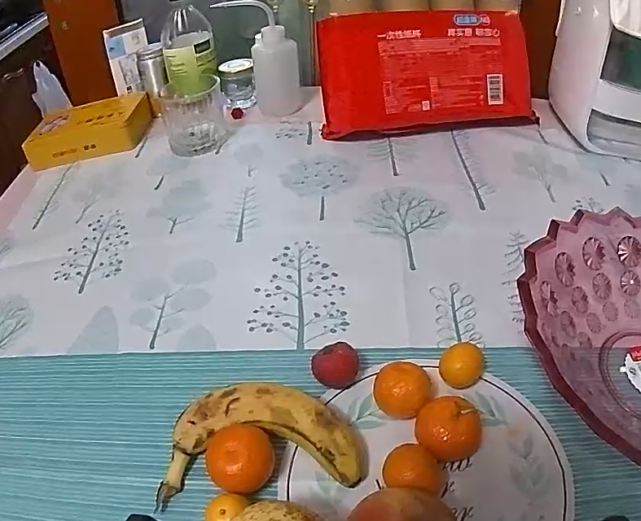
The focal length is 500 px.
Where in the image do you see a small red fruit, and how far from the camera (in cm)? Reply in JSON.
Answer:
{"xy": [334, 362], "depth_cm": 34.7}

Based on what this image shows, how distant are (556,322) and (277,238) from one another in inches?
10.65

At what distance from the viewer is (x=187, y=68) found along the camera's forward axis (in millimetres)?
655

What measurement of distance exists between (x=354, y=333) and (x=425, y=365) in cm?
6.3

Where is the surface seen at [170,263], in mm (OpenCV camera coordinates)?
(-146, -2, 478)

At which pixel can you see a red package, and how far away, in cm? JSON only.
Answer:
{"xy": [423, 67], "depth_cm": 57.7}

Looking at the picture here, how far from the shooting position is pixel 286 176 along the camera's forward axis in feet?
1.88

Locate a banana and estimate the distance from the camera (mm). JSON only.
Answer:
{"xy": [275, 418], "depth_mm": 319}

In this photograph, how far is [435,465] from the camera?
28.4 cm

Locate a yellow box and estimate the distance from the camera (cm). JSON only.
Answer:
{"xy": [88, 129], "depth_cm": 64.2}

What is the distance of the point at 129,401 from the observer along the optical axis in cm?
36.5

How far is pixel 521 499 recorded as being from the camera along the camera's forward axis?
28.6 centimetres

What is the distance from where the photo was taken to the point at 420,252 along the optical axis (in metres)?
0.47

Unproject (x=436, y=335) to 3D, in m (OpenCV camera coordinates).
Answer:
(0.093, 0.060, 0.393)

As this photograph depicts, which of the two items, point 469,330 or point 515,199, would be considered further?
point 515,199

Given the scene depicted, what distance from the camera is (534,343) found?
30.0 cm

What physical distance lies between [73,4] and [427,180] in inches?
24.94

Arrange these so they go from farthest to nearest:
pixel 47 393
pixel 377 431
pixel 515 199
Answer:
pixel 515 199 > pixel 47 393 > pixel 377 431

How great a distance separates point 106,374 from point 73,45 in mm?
632

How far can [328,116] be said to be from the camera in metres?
0.61

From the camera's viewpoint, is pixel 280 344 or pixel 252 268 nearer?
pixel 280 344
